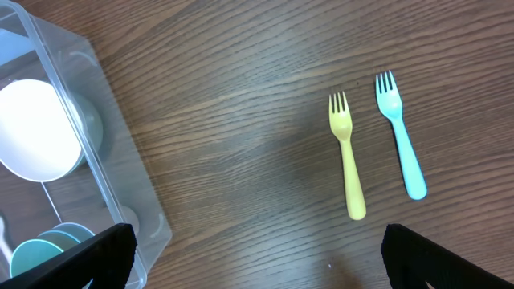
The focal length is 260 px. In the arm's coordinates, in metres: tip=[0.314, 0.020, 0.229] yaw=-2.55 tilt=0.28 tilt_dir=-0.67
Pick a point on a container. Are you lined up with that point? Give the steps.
Container: at (112, 136)
Where the gripper would land: (272, 141)
Gap right in the image ≈ -0.191 m
Gap up in the image ≈ 0.008 m
Image right, in the arm's axes = (cos(yaw), sin(yaw)) = (cos(-2.55), sin(-2.55)) = (-0.830, -0.558)
Image up, in the arm's axes = (-sin(yaw), cos(yaw)) = (0.558, -0.830)
Move = gap right × image right + gap up × image up = -0.191 × (-0.830, -0.558) + 0.008 × (0.558, -0.830) = (0.163, 0.100) m
New position = tip + move = (0.314, 0.020) + (0.163, 0.100) = (0.477, 0.120) m
Length of the move = √(0.163² + 0.100²) = 0.191 m
Lined up (within 0.02 m)? 0.191 ≥ 0.02, so no
